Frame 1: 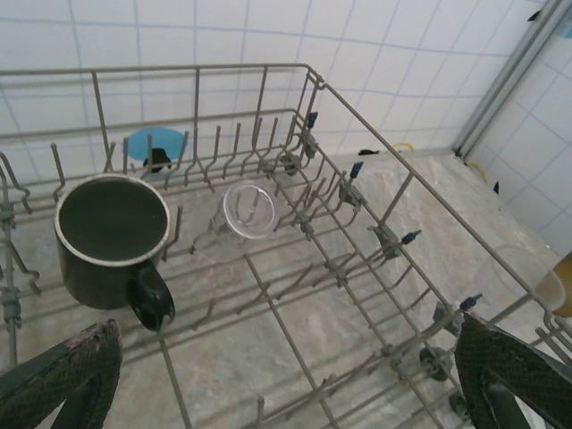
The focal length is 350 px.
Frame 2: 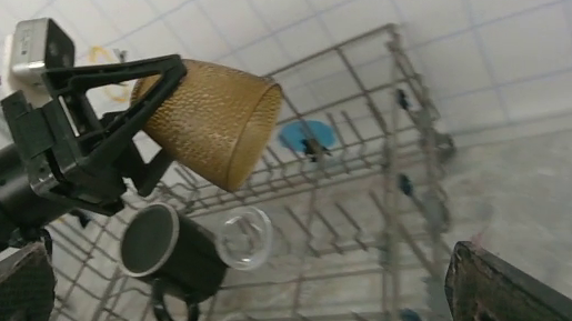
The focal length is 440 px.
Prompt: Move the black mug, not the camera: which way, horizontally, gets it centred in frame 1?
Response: right

